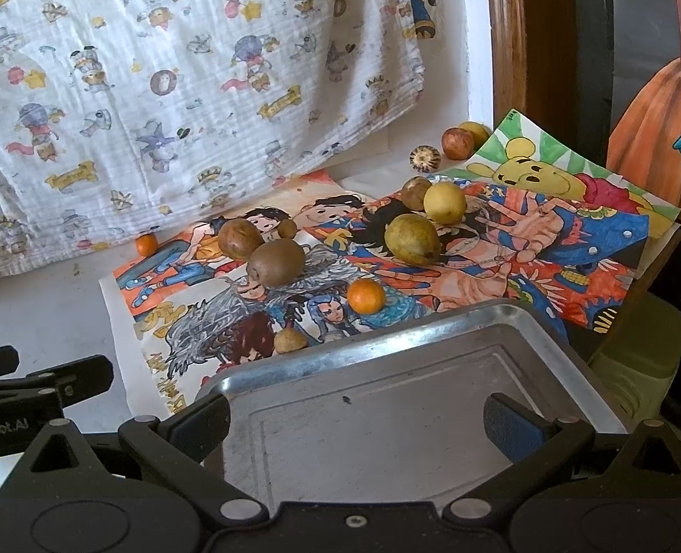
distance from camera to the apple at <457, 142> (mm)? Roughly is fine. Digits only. 673
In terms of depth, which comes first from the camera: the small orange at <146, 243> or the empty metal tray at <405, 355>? empty metal tray
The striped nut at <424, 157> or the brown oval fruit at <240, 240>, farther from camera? striped nut
